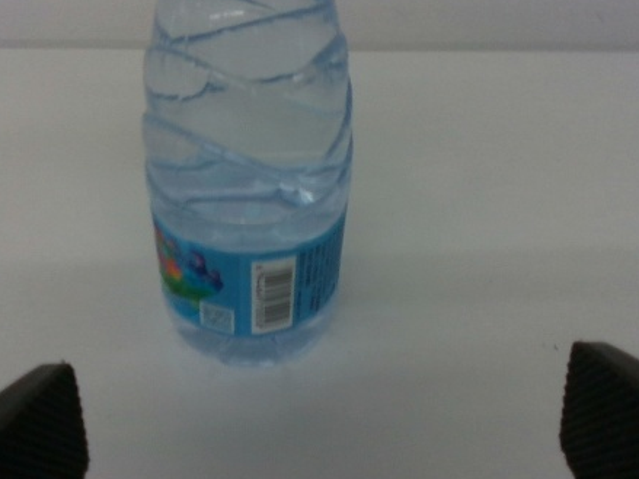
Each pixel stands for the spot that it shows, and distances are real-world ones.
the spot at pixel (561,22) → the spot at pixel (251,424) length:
42.2 cm.
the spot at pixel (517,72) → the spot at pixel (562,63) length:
3.8 cm.
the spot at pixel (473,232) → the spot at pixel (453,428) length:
11.1 cm.
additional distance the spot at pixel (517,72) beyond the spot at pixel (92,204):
12.7 cm.
